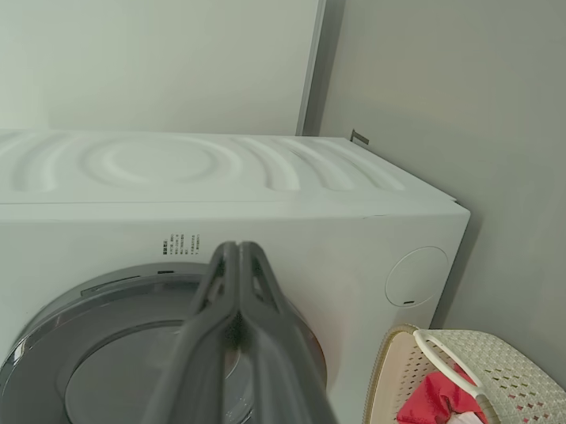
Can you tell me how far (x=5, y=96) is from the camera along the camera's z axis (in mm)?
672

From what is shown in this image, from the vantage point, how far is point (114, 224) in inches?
14.22

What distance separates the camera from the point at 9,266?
34.0 centimetres

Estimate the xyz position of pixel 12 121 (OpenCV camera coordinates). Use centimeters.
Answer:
(-51.9, -17.6, 68.3)

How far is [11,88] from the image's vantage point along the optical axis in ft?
2.202

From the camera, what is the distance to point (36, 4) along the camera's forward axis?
2.093 ft

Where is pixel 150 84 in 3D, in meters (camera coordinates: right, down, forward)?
(-0.270, -0.262, 0.769)

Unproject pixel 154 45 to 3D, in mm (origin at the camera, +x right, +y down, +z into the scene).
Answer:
(-250, -328, 741)

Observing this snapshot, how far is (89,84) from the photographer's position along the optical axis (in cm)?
72.0

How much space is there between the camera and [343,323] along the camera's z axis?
50.8cm

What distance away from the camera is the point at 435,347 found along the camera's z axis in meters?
0.446

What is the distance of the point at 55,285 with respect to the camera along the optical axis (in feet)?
1.192
